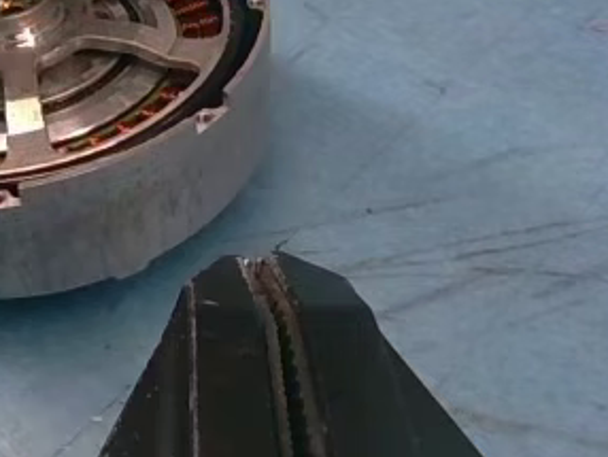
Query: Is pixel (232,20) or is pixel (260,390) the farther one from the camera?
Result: Pixel (232,20)
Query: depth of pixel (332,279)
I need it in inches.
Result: About 3.6 in
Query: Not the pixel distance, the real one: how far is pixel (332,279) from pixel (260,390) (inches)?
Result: About 0.9 in
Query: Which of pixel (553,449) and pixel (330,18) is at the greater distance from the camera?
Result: Pixel (330,18)
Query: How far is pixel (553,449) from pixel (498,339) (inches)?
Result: About 0.8 in
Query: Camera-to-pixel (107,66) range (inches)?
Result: About 5.8 in
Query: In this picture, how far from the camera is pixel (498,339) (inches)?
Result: About 5.9 in
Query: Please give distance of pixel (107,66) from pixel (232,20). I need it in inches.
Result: About 1.0 in
